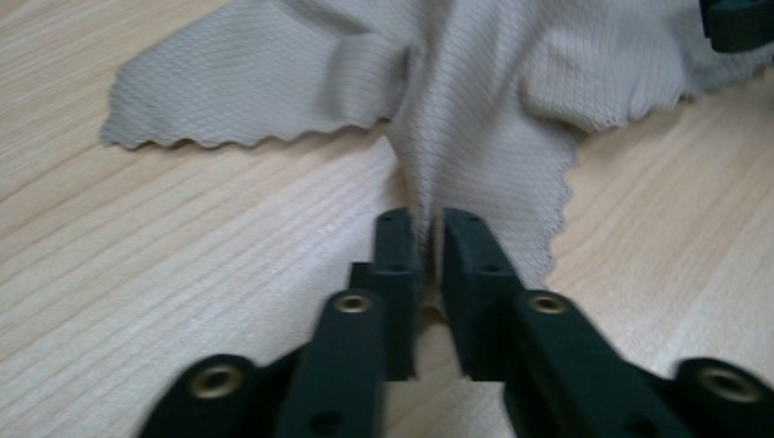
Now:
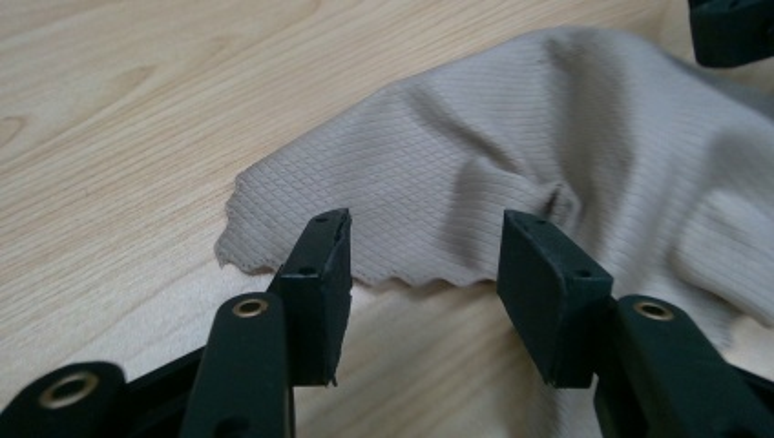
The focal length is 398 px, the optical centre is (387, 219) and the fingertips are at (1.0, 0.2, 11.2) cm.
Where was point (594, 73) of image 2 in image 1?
out of view
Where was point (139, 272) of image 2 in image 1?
[23, 161]
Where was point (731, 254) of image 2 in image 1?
[565, 80]
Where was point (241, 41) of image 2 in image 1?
out of view
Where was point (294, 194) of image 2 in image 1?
[173, 78]
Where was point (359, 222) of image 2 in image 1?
[239, 99]
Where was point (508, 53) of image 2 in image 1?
out of view
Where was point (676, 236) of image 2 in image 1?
[522, 75]
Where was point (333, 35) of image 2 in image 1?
out of view
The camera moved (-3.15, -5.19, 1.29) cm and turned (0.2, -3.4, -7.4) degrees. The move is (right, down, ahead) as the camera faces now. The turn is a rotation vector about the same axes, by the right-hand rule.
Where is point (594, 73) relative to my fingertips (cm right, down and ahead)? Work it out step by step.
In image 1: out of view, so can't triangulate
Depth ≈ 14.8 cm
Right of the camera = (x - centre x) · depth / focal length = (594 - 387) · 14.8 / 398 = 7.7 cm
Down from the camera = (y - centre y) · depth / focal length = (73 - 219) · 14.8 / 398 = -5.4 cm
From the fingertips = (right, down, depth) - fingertips = (7.7, -5.4, 14.8) - (1.0, 0.2, 11.2) = (6.7, -5.6, 3.6) cm
Between the fingers? no
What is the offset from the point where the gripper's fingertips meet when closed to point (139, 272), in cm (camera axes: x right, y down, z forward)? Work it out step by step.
In image 1: (23, 161)
Lens distortion: small
Corrected for the turn = (23, 161) rotated by (-0.2, 3.4, 7.4) degrees = (74, 123)
Parallax in y = 123 - 272 = -149 px
Pixels from centre = 123 - 219 = -96 px
Depth = (focal length · move down - pixels from centre · move ahead) / parallax = (398 · (-5.19) - (-96) · 1.29) / (-149) = (-2065.62 - (-123.84)) / (-149) = -1941.78 / (-149) = 13.0 cm
Right of the camera = (x - centre x) · depth / focal length = (139 - 387) · 13.0 / 398 = -8.1 cm
Down from the camera = (y - centre y) · depth / focal length = (272 - 219) · 13.0 / 398 = 1.7 cm
From the fingertips = (right, down, depth) - fingertips = (-8.1, 1.7, 13.0) - (1.0, 0.2, 11.2) = (-9.1, 1.5, 1.8) cm
Between the fingers? no
